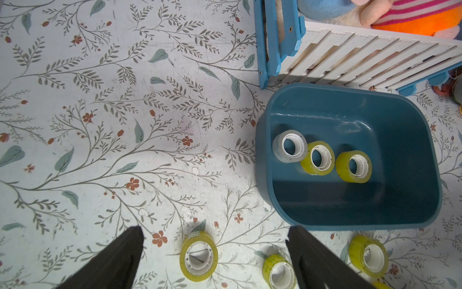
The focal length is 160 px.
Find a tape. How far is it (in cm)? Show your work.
Pixel: (199, 253)
Endpoints: (179, 256), (217, 256)
Span in pixels = 217 - 179 = 38 px
True span ≈ 4.7 cm
Distance = focal length * true span / span in pixels = 160 * 4.7 / 38 = 19.8 cm
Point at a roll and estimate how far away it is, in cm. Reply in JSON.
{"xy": [363, 174], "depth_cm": 25.5}
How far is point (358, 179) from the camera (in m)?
0.25
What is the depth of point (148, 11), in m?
0.26
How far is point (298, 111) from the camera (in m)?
0.26
